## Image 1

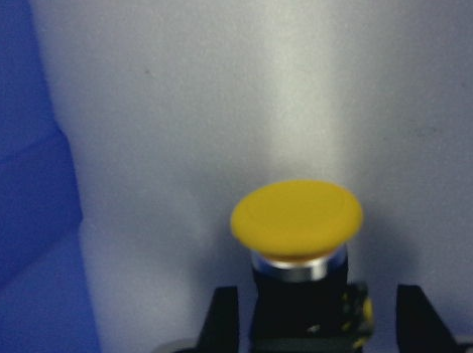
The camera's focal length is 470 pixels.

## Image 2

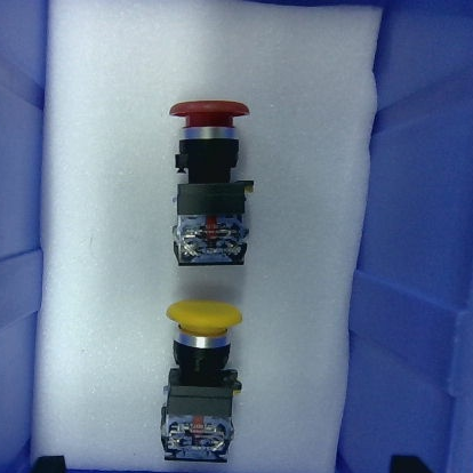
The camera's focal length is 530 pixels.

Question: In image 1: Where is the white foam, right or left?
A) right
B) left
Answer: A) right

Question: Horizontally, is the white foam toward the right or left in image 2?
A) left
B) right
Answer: A) left

